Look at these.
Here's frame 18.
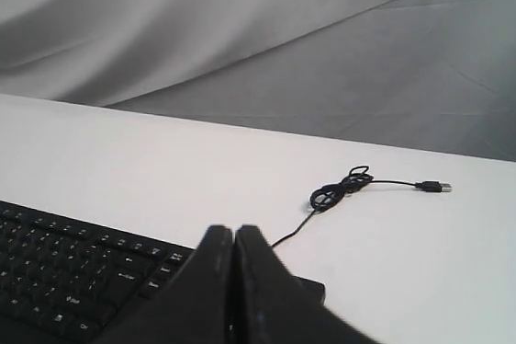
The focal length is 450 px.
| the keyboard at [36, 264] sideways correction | 17.3 centimetres to the left |
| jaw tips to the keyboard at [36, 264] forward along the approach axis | 25.8 centimetres |
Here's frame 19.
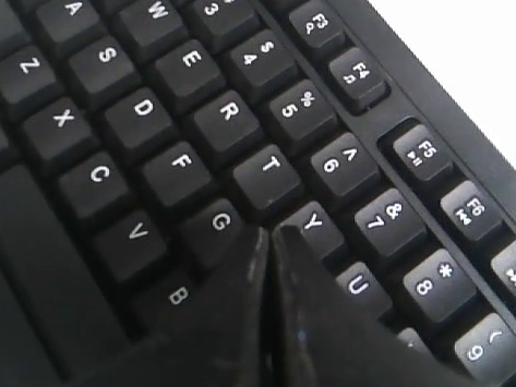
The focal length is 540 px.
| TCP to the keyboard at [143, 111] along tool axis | 3.8 centimetres |
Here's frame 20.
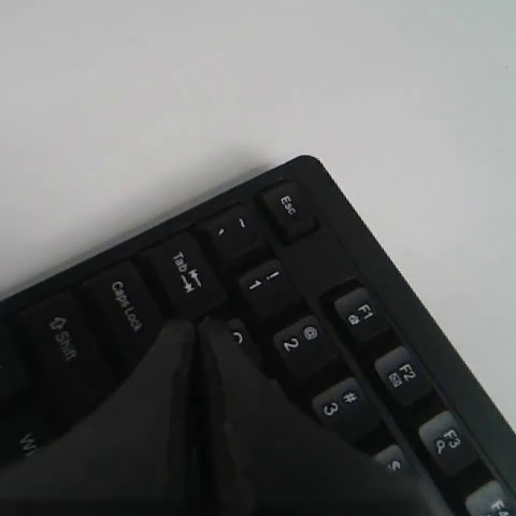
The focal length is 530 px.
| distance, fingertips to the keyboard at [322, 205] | 7.4 centimetres |
